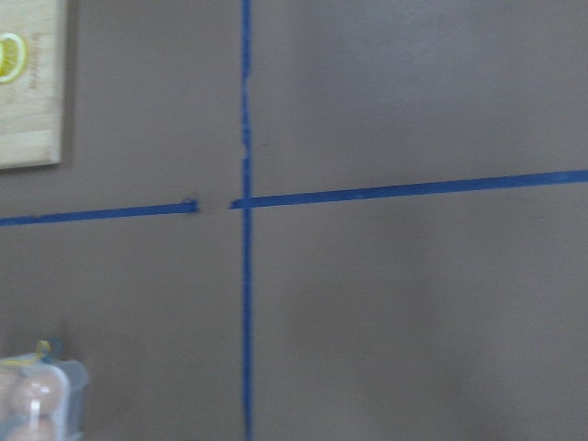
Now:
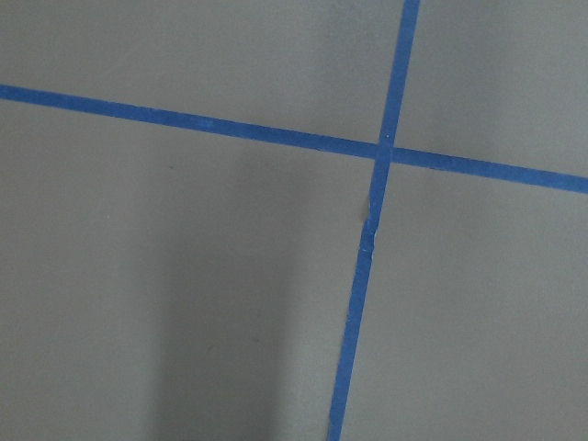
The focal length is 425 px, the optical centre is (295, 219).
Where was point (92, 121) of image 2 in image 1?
[464, 197]
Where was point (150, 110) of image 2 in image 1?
[512, 178]
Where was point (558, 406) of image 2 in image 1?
out of view
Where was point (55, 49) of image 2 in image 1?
[420, 151]
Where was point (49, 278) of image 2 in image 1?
[457, 328]
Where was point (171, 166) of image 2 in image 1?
[542, 217]
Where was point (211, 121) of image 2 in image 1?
[568, 174]
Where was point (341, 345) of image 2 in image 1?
out of view
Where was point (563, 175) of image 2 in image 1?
out of view
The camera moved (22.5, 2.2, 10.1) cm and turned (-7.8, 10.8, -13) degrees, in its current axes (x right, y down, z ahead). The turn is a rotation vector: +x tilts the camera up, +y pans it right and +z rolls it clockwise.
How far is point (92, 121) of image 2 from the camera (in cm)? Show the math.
In image 1: (464, 197)
Lens distortion: small
Corrected for the turn = (464, 197) rotated by (7.8, -10.8, 13) degrees = (385, 170)
Disparity in x = 385 - 92 = 293 px
Pixels from centre = 385 - 295 = 90 px
Depth = (focal length × move right - pixels from centre × move ahead) / disparity = (425 × 22.5 - 90 × 10.1) / 293 = (9562.5 - 909) / 293 = 8653.5 / 293 = 29.5 cm
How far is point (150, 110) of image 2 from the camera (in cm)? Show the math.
In image 1: (512, 178)
Lens distortion: small
Corrected for the turn = (512, 178) rotated by (7.8, -10.8, 13) degrees = (431, 163)
Disparity in x = 431 - 150 = 281 px
Pixels from centre = 431 - 295 = 136 px
Depth = (focal length × move right - pixels from centre × move ahead) / disparity = (425 × 22.5 - 136 × 10.1) / 281 = (9562.5 - 1373.6) / 281 = 8188.9 / 281 = 29.1 cm
